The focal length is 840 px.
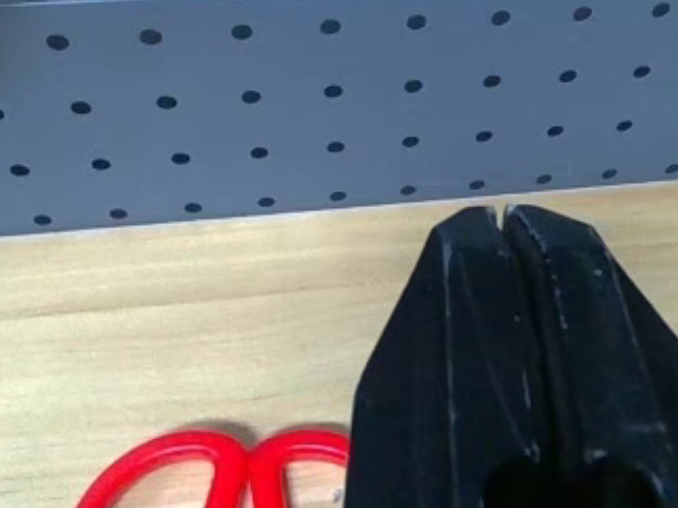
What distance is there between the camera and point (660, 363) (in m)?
0.07

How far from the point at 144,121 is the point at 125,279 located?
53 mm

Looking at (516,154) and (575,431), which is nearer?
(575,431)

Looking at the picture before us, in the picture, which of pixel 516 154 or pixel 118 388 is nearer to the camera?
pixel 118 388

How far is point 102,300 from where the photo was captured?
0.27 meters

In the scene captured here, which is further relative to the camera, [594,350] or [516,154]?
[516,154]

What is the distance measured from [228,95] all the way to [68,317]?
8.5 cm

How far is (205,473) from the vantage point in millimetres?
239

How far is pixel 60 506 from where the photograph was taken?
23.5cm

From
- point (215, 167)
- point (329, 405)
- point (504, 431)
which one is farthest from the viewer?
point (215, 167)

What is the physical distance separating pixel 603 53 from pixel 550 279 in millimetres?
214

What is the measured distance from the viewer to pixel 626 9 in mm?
256

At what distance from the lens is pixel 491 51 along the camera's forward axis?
0.871ft

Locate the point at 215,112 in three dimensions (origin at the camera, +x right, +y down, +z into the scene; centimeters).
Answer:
(-4.1, -4.8, 28.1)

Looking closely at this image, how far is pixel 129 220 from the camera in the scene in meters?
0.31

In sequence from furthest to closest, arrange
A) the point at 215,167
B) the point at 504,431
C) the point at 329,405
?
1. the point at 215,167
2. the point at 329,405
3. the point at 504,431

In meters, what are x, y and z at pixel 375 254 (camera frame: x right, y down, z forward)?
(0.012, 0.000, 0.267)

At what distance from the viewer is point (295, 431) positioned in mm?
238

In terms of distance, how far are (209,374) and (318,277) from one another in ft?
0.14

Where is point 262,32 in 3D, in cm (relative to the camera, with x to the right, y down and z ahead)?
(-2.3, -6.9, 25.6)

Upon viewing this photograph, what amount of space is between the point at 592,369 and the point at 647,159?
260 mm

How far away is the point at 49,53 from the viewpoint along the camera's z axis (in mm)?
258

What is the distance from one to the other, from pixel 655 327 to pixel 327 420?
0.18m
